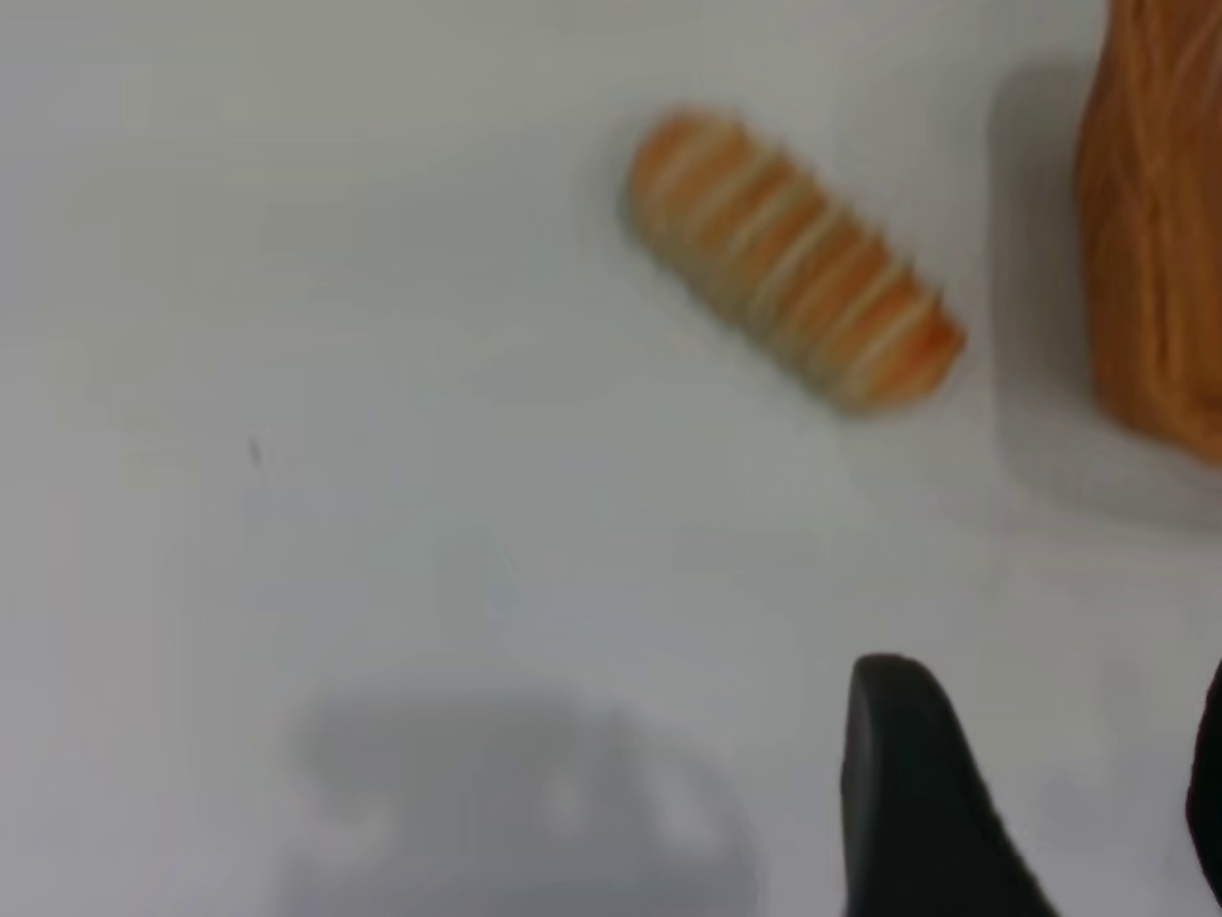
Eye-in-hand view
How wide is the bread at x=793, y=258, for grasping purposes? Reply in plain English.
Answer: The breadth of the bread at x=793, y=258 is about 6.2 centimetres.
